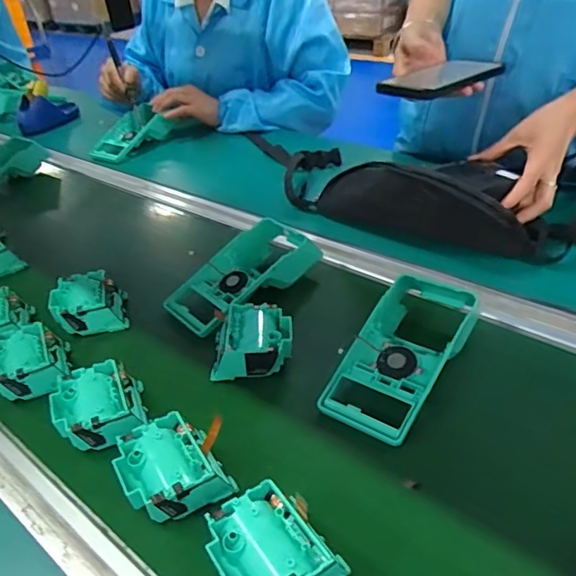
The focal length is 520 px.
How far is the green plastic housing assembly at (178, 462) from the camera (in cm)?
41.3
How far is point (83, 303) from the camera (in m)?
0.58
